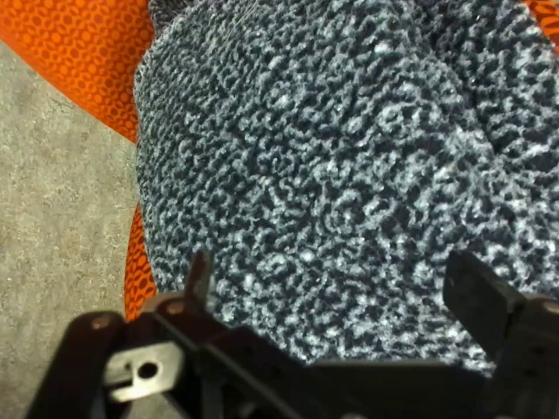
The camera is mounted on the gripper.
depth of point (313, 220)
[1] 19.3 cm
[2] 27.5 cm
2
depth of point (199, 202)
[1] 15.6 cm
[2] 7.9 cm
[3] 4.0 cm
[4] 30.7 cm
4
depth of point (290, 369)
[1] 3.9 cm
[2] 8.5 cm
2
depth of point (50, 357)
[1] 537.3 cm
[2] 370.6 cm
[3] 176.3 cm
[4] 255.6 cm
3
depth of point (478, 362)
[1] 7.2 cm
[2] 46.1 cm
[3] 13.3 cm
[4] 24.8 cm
4
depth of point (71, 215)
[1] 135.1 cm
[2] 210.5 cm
1
